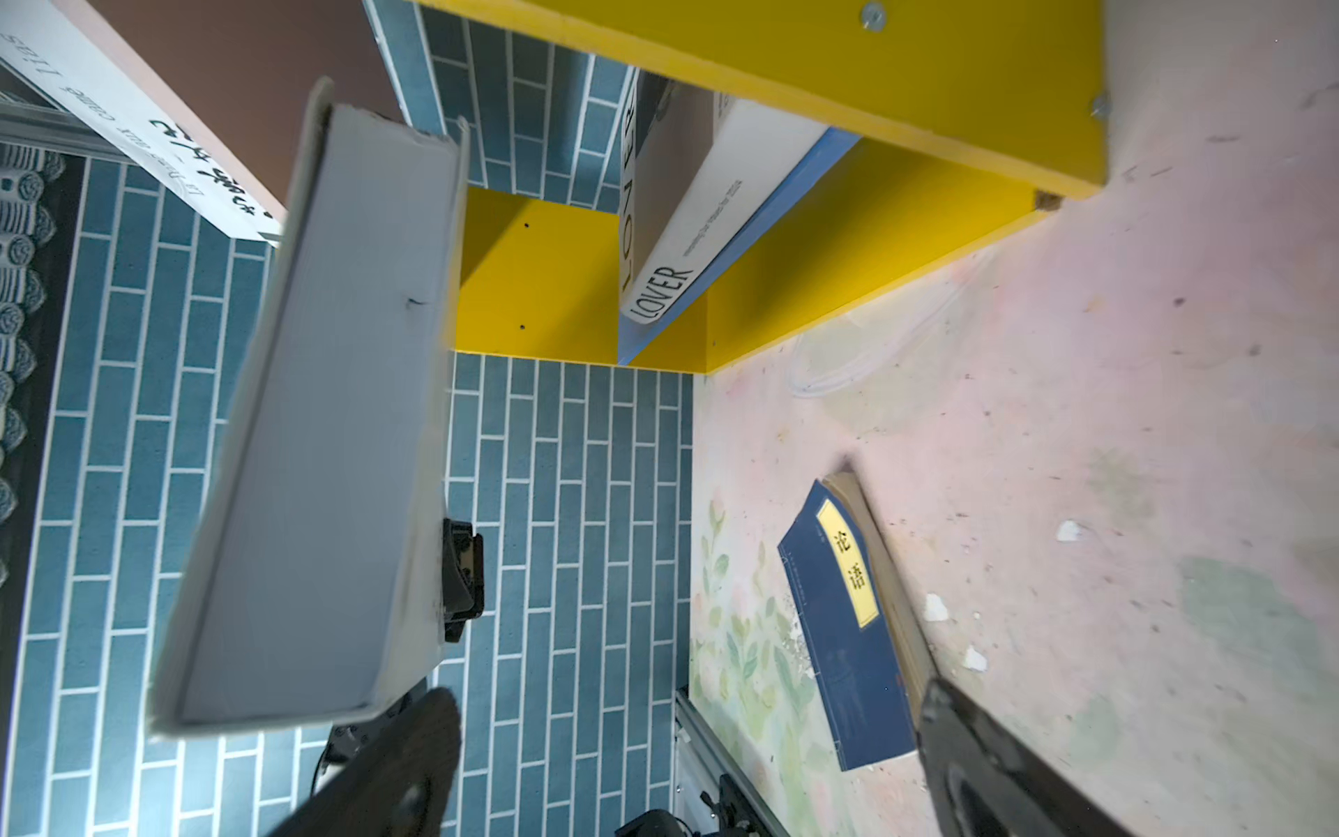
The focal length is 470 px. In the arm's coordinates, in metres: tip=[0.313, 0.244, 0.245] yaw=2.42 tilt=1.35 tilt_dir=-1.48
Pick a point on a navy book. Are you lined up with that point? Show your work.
Navy book: at (825, 547)
Going straight down, the gripper lands at: (1318, 651)
Error right in the picture ≈ -0.261 m
Error up in the picture ≈ 0.047 m
Picture right, in the arm's axes = (cos(yaw), sin(yaw)) = (cos(2.42), sin(2.42)) = (-0.751, 0.661)
Picture up, in the arm's axes = (-sin(yaw), cos(yaw)) = (-0.661, -0.751)
Move = error right × picture right + error up × picture up = -0.261 × (-0.751, 0.661) + 0.047 × (-0.661, -0.751) = (0.165, -0.208) m
New position = tip + move = (0.313, 0.244) + (0.165, -0.208) = (0.478, 0.036) m
Distance to move = √(0.165² + (-0.208)²) = 0.265 m
Lined up (within 0.02 m)? 0.265 ≥ 0.02, so no
